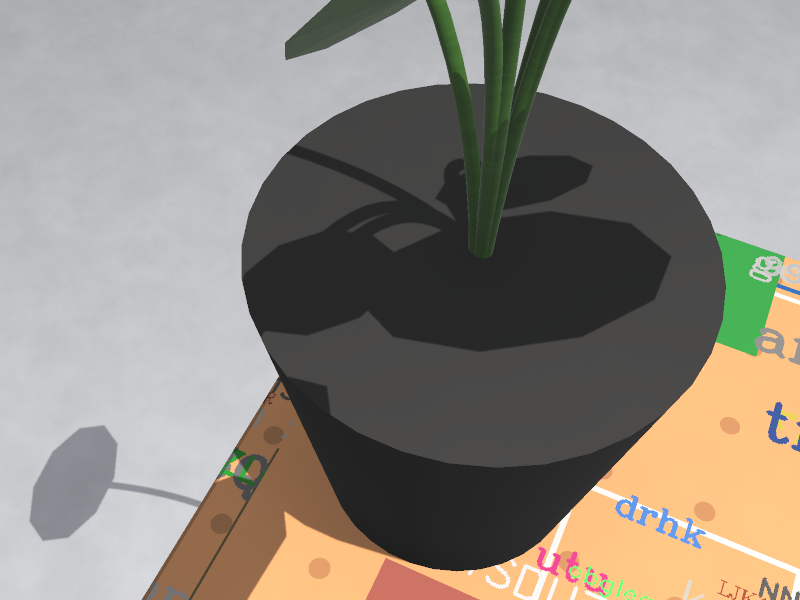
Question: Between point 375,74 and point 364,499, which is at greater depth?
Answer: Point 375,74.

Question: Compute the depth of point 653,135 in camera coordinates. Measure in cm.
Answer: Approx. 139.7 centimetres.

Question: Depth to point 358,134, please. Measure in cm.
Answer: Approx. 30.2 centimetres.

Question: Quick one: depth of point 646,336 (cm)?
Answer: Approx. 26.3 centimetres.

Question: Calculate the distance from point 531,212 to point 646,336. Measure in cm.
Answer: Approx. 4.9 centimetres.

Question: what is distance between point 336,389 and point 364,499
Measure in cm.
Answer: Approx. 6.4 centimetres.

